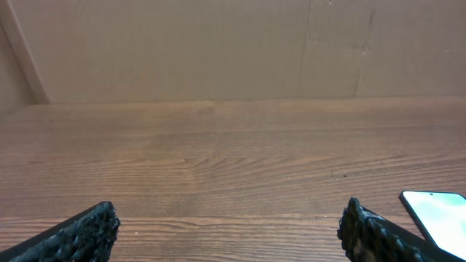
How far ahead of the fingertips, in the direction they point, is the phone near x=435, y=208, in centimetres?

Estimated 15.1 cm.

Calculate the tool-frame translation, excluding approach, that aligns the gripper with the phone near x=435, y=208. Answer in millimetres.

Move the gripper 254 mm to the right and 144 mm down.

